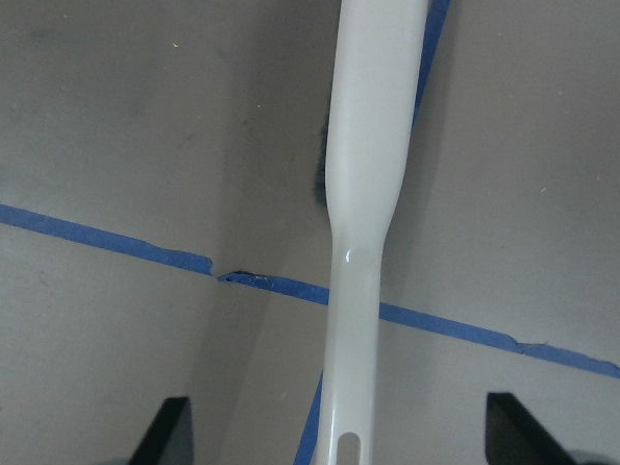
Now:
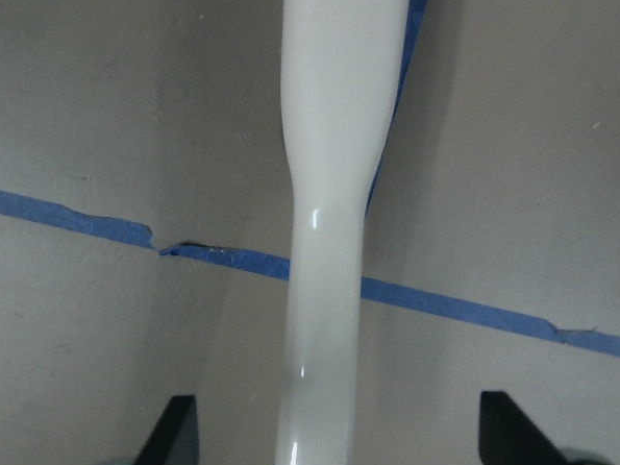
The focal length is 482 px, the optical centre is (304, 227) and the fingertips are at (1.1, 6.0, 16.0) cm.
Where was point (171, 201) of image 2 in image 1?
[228, 240]
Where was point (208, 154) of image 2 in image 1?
[258, 205]
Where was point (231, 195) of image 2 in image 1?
[274, 236]
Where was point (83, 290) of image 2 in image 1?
[155, 306]
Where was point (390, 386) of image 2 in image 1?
[390, 386]
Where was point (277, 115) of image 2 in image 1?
[312, 178]
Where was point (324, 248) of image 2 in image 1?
[354, 279]
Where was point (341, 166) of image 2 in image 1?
[367, 219]
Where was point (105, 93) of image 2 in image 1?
[184, 158]
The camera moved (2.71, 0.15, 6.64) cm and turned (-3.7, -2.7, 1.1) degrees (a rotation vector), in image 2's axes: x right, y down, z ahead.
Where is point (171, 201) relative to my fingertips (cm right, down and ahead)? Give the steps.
In image 1: (228, 240)
Lens distortion: small
Corrected for the turn = (228, 240) rotated by (3.7, 2.7, -1.1) degrees = (251, 210)
Shift in x = 251 - 171 = 80 px
Pixels from centre = 251 - 304 = -53 px
Depth = (focal length * move right - pixels from centre * move ahead) / shift = (482 * 2.71 - (-53) * 6.64) / 80 = (1306.22 - (-351.92)) / 80 = 1658.14 / 80 = 20.7 cm
Right of the camera = (x - centre x) * depth / focal length = (171 - 304) * 20.7 / 482 = -5.7 cm
Down from the camera = (y - centre y) * depth / focal length = (201 - 227) * 20.7 / 482 = -1.1 cm
Offset = (right, down, depth) - fingertips = (-5.7, -1.1, 20.7) - (1.1, 6.0, 16.0) = (-6.8, -7.1, 4.7) cm
If I closed now, would that point be between the fingertips? no
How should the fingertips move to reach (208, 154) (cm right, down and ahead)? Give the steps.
In image 1: (258, 205)
Lens distortion: small
Corrected for the turn = (258, 205) rotated by (3.7, 2.7, -1.1) degrees = (280, 174)
Shift in x = 280 - 208 = 72 px
Pixels from centre = 280 - 304 = -24 px
Depth = (focal length * move right - pixels from centre * move ahead) / shift = (482 * 2.71 - (-24) * 6.64) / 72 = (1306.22 - (-159.36)) / 72 = 1465.58 / 72 = 20.4 cm
Right of the camera = (x - centre x) * depth / focal length = (208 - 304) * 20.4 / 482 = -4.1 cm
Down from the camera = (y - centre y) * depth / focal length = (154 - 227) * 20.4 / 482 = -3.1 cm
Offset = (right, down, depth) - fingertips = (-4.1, -3.1, 20.4) - (1.1, 6.0, 16.0) = (-5.2, -9.1, 4.4) cm
If I closed now, would that point be between the fingertips? no
